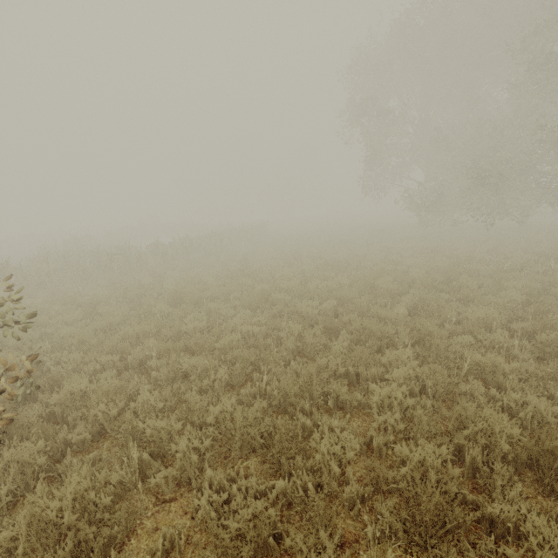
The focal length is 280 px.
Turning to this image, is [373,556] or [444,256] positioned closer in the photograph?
[373,556]

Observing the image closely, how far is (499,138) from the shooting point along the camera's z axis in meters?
17.2

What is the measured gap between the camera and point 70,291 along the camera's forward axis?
1134 cm

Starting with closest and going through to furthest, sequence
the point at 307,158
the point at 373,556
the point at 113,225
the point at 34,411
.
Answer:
the point at 373,556
the point at 34,411
the point at 307,158
the point at 113,225

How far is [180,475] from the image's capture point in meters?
3.61

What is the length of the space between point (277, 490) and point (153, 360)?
153 inches

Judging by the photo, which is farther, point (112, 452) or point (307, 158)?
point (307, 158)

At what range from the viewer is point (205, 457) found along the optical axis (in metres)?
3.71

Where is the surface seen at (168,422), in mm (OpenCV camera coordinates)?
(-1604, 2086, 4059)

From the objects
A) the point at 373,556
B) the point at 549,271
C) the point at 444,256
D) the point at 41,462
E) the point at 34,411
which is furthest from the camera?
the point at 444,256

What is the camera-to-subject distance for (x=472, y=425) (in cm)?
353

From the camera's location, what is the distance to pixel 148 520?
320 cm

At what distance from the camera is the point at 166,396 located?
15.8 ft

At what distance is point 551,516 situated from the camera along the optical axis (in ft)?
9.18

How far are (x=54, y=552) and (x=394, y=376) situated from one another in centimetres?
476

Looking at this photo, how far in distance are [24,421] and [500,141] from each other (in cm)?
2306

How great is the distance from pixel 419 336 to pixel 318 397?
3.22 meters

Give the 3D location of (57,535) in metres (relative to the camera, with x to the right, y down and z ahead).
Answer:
(-2.25, 2.61, 2.83)

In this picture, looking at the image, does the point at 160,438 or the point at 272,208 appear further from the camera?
the point at 272,208

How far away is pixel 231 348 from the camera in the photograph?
657 centimetres

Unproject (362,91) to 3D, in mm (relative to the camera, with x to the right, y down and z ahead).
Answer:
(7615, -17103, 25516)
